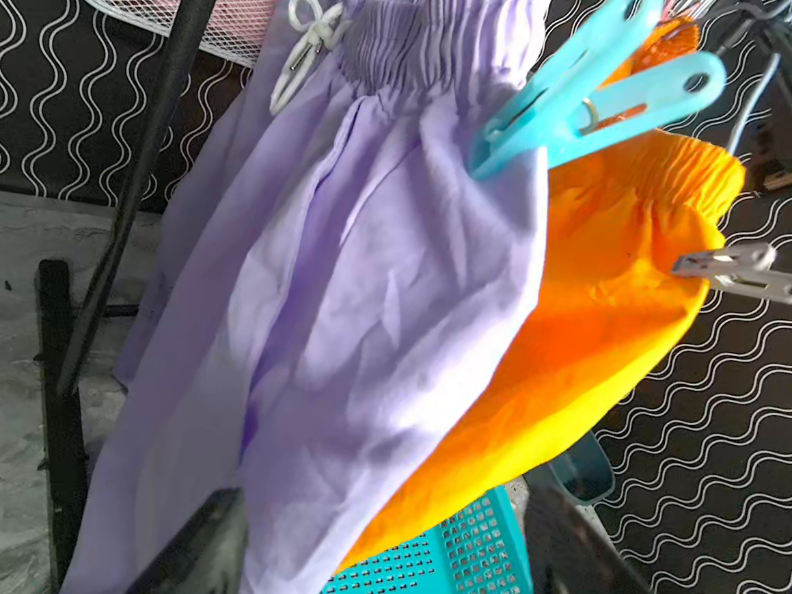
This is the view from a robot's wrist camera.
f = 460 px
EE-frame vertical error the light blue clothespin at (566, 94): Up: 6.6 cm
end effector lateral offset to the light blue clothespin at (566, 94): Right: 5.4 cm
